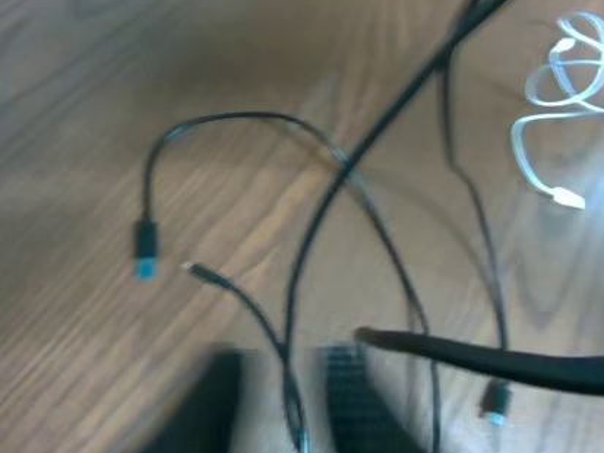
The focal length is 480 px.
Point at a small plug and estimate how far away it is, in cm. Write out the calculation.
Location: (145, 228)
Edges: (146, 219), (146, 279)
Span in pixels = 279 - 219 = 60 px
Real span ~ 4.3 cm
Distance from the camera = focal length * real span / span in pixels = 480 * 4.3 / 60 = 34.4 cm
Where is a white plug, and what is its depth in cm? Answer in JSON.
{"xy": [568, 199], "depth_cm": 45.2}
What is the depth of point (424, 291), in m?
0.375
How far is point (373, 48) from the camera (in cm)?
47.8
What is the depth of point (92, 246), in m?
0.331
